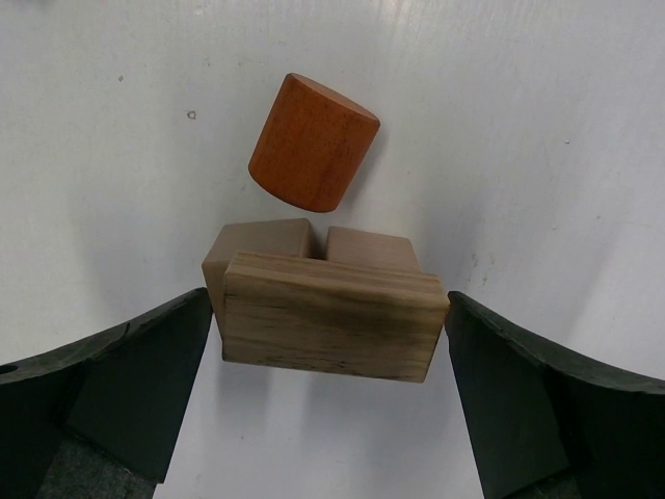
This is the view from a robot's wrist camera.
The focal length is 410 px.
1. How far back from the lens is the orange cylinder at x=313, y=142?
0.105 meters.
2. At what distance from the camera does the surface at x=28, y=334 appear?
0.165 meters.
3. From where this photo was taken, how far away is the surface at x=387, y=204?
0.141 meters.
4. Work out how far the surface at x=378, y=446 is from the camera's viewpoint.
0.197 meters.
5. What depth does the camera see the surface at x=585, y=400 at?
0.062 meters.
6. Measured from the camera, is the surface at x=243, y=298 farther than the surface at x=90, y=146?
No.
7. Give me the range from the camera to the surface at x=384, y=44.
0.119 meters.
